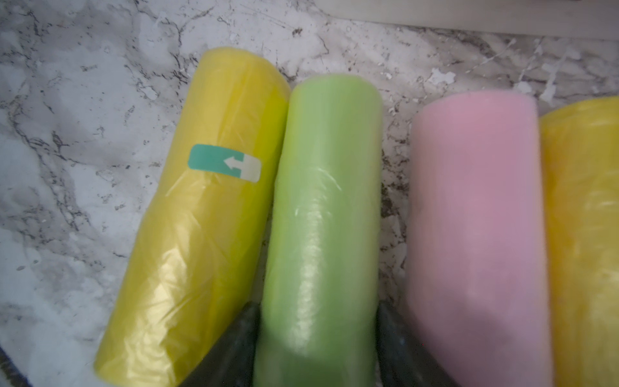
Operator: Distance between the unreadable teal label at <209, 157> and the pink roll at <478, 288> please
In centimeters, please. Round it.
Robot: 11
